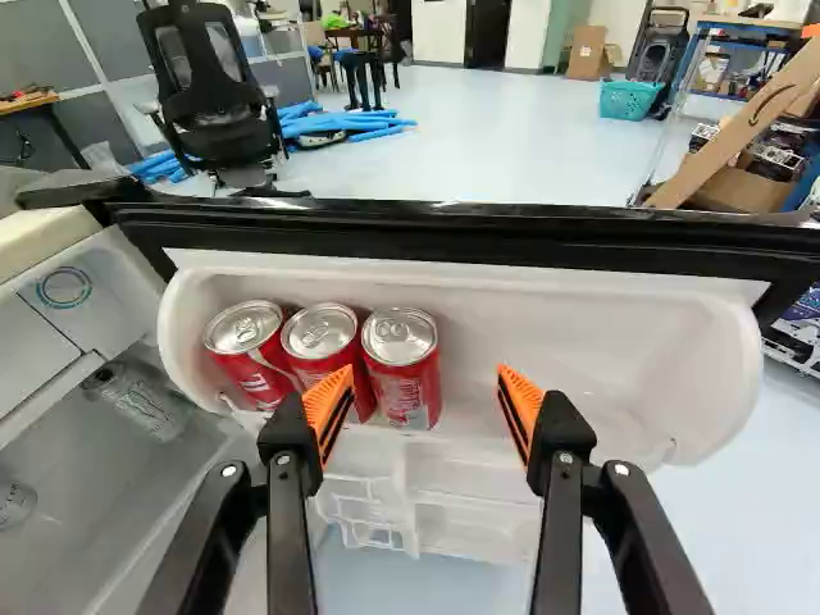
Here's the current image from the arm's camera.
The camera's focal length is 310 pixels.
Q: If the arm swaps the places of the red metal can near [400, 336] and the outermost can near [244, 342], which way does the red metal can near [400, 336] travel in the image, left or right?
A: left
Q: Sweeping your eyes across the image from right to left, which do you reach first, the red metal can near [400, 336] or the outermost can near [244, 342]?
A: the red metal can
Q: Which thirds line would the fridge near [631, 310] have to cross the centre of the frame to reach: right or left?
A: left
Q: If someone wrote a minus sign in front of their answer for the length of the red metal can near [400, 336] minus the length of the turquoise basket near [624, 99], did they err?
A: no
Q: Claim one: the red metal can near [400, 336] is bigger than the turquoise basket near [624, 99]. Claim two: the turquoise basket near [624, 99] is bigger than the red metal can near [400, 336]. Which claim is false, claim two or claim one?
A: claim one
